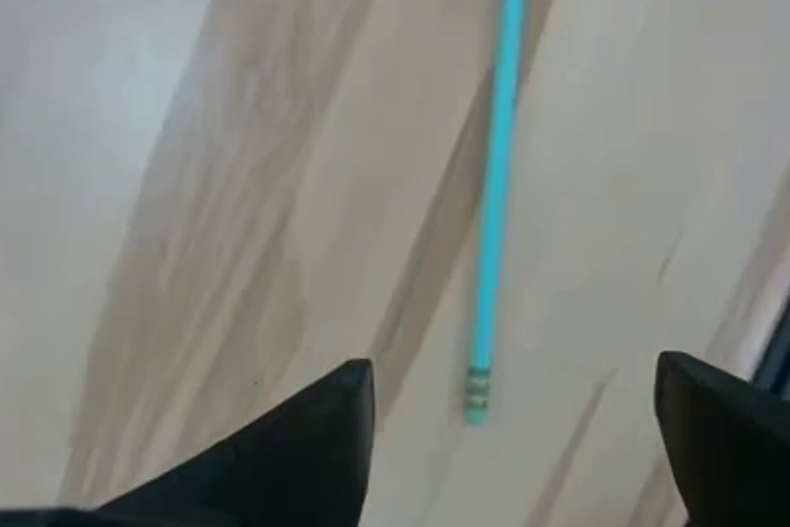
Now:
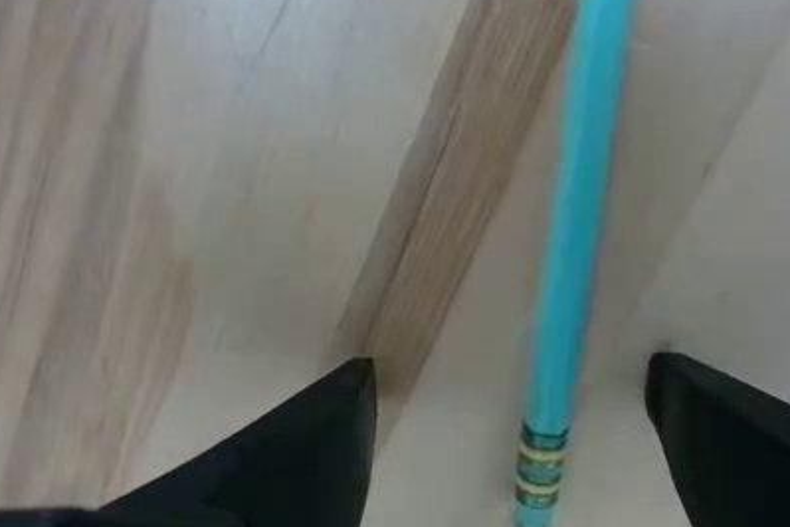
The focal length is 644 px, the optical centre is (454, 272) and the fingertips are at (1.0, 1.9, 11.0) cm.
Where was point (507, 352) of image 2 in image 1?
[459, 330]
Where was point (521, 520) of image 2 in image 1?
[469, 417]
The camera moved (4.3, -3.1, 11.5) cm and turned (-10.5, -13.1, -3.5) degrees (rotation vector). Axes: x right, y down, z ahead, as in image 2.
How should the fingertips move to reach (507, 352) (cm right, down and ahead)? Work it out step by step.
Match in image 1: (459, 330)
Lens distortion: small
Corrected for the turn = (459, 330) rotated by (10.5, 13.1, 3.5) degrees = (609, 216)
Shift in y = 216 - 352 = -136 px
Pixels from centre = 216 - 272 = -56 px
Depth = (focal length × move down - pixels from centre × move ahead) / shift = (644 × (-3.1) - (-56) × 11.5) / (-136) = (-1996.4 - (-644)) / (-136) = -1352.4 / (-136) = 9.9 cm
Right of the camera = (x - centre x) × depth / focal length = (507 - 454) × 9.9 / 644 = 0.8 cm
Down from the camera = (y - centre y) × depth / focal length = (352 - 272) × 9.9 / 644 = 1.2 cm
Offset = (right, down, depth) - fingertips = (0.8, 1.2, 9.9) - (1.0, 1.9, 11.0) = (-0.2, -0.7, -1.1) cm
Between the fingers? yes
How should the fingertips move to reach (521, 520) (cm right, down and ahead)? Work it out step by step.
Match in image 1: (469, 417)
Lens distortion: small
Corrected for the turn = (469, 417) rotated by (10.5, 13.1, 3.5) degrees = (612, 304)
Shift in y = 304 - 520 = -216 px
Pixels from centre = 304 - 272 = 32 px
Depth = (focal length × move down - pixels from centre × move ahead) / shift = (644 × (-3.1) - 32 × 11.5) / (-216) = (-1996.4 - 368) / (-216) = -2364.4 / (-216) = 10.9 cm
Right of the camera = (x - centre x) × depth / focal length = (521 - 454) × 10.9 / 644 = 1.1 cm
Down from the camera = (y - centre y) × depth / focal length = (520 - 272) × 10.9 / 644 = 4.2 cm
Offset = (right, down, depth) - fingertips = (1.1, 4.2, 10.9) - (1.0, 1.9, 11.0) = (0.1, 2.3, -0.1) cm
Between the fingers? no
